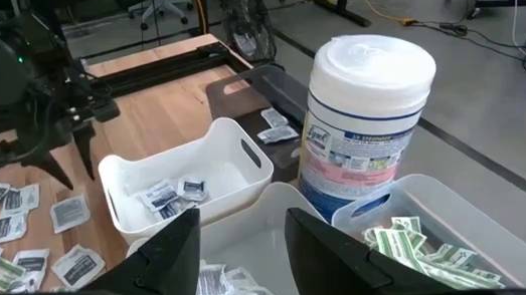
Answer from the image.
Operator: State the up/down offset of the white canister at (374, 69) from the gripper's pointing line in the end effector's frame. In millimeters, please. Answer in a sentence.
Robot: That's 34 millimetres up, gripper frame.
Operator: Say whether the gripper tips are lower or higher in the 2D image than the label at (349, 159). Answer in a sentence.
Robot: In the 2D image, the gripper tips appear lower than the label at (349, 159).
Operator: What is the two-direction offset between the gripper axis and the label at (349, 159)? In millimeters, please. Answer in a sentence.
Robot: The gripper should go 120 millimetres right and 51 millimetres down.
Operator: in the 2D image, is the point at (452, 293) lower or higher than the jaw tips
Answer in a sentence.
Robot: The point at (452, 293) is lower in the 2D image.
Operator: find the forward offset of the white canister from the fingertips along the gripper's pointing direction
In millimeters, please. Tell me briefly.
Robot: Close to 195 millimetres.
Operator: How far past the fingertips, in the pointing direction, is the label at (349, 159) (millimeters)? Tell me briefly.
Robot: Approximately 204 millimetres.
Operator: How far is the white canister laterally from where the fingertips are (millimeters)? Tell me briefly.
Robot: 126 millimetres right.
